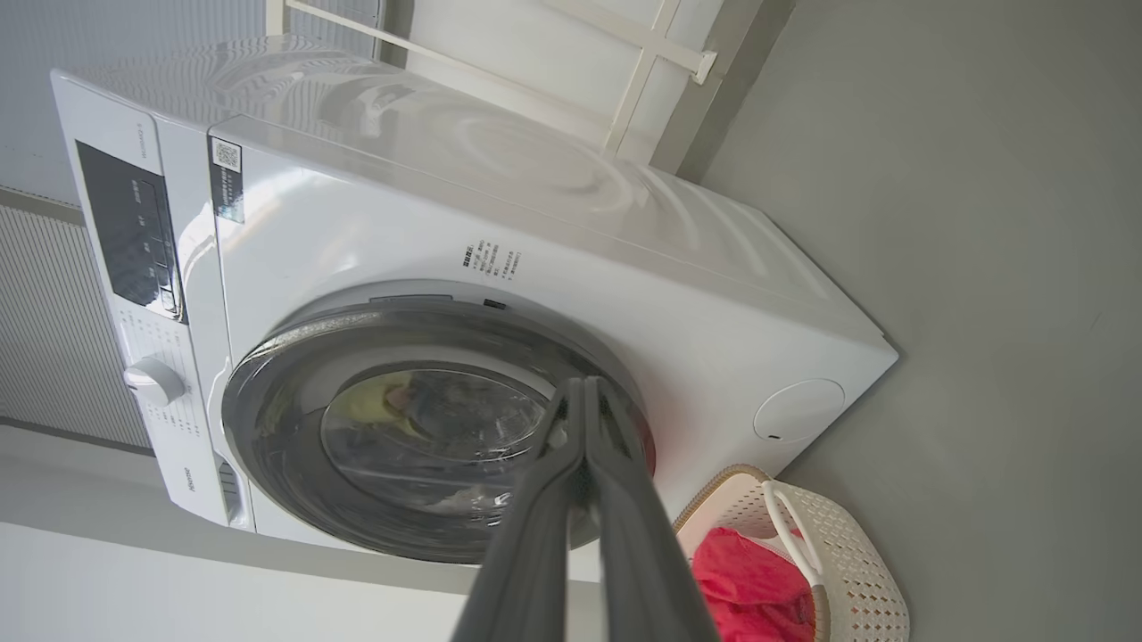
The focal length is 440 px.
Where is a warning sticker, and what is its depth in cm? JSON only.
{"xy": [489, 257], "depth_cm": 36.6}
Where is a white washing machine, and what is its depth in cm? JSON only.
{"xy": [382, 257], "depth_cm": 36.2}
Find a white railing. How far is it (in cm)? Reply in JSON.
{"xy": [644, 37], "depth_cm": 94.9}
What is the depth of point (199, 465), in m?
0.520
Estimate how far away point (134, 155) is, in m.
0.310
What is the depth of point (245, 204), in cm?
33.2
